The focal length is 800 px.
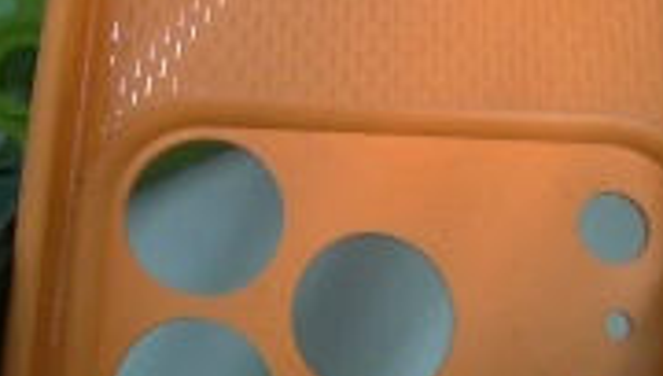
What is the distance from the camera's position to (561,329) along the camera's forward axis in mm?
77

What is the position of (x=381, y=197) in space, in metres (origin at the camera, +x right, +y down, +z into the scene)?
(0.005, 0.001, 0.077)

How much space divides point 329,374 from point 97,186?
97mm

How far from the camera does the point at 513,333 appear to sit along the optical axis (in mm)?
77

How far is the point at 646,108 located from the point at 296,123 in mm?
35

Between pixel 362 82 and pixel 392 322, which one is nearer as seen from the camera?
pixel 362 82

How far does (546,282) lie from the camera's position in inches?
3.05

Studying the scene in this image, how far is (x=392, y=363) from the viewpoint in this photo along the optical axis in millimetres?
165

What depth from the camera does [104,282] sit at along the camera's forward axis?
0.076m

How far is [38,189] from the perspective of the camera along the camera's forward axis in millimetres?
72

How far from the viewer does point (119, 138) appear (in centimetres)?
7.8

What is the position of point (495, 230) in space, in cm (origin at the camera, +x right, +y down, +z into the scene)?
(1.6, 0.4, 7.8)

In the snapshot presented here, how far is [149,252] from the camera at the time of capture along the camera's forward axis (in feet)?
0.542

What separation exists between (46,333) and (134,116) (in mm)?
22

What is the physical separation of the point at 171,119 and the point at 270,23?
14 mm

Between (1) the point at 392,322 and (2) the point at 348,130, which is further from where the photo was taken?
(1) the point at 392,322

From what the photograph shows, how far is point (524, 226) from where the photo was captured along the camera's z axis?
0.078 meters

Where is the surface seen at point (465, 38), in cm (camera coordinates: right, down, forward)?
(1.4, -1.5, 8.0)

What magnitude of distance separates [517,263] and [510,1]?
2.7cm

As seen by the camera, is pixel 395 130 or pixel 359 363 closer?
pixel 395 130
